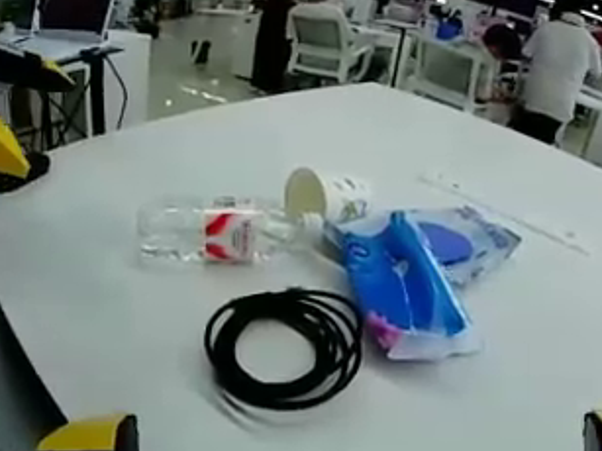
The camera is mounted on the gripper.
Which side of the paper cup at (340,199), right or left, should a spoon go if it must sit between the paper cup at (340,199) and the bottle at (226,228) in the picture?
left
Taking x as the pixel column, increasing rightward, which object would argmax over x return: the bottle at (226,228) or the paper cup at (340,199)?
the paper cup
